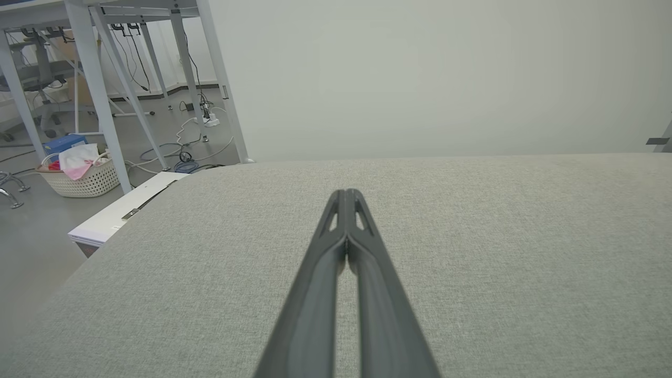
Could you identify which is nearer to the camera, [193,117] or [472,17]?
[472,17]

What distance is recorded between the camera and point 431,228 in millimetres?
298

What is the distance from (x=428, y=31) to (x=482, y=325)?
22.75 inches

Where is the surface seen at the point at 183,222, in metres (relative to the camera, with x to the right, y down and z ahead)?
(-0.213, 0.060, 0.354)

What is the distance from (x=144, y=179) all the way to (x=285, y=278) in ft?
4.351

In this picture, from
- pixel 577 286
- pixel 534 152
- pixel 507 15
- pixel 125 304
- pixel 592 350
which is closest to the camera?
pixel 592 350

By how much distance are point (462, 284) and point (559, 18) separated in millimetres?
645

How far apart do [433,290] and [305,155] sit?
0.581 meters

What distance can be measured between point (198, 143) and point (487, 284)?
1.745 meters

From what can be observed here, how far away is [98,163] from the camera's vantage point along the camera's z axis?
1.091 m

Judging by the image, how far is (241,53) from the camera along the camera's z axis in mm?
618

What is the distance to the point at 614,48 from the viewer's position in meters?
0.545

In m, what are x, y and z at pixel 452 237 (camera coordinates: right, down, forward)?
(0.131, 0.065, 0.284)

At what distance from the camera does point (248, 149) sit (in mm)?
770

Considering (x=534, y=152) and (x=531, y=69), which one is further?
(x=534, y=152)

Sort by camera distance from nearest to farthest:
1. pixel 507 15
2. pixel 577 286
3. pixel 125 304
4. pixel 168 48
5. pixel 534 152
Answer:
pixel 577 286 < pixel 125 304 < pixel 507 15 < pixel 534 152 < pixel 168 48

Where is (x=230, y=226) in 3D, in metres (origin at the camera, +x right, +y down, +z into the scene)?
(-0.138, 0.062, 0.334)

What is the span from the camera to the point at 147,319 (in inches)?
9.19

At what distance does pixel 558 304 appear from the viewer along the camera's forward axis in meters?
0.213

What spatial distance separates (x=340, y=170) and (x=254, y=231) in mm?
179

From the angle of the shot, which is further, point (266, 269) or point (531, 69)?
point (531, 69)

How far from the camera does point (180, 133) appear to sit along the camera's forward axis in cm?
177.3

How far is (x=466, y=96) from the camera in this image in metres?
0.626
